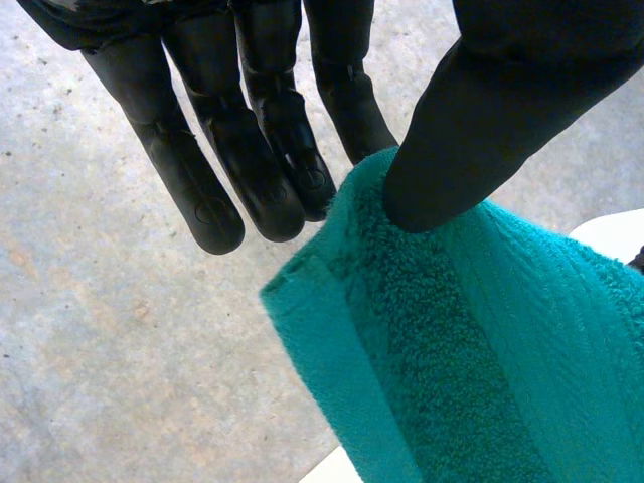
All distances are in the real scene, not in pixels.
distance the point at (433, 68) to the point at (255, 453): 862 millimetres
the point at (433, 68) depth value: 876 millimetres
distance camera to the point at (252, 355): 706 millimetres
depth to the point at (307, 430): 717 millimetres
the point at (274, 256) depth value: 737 millimetres
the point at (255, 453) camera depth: 689 millimetres
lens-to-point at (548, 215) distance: 913 millimetres
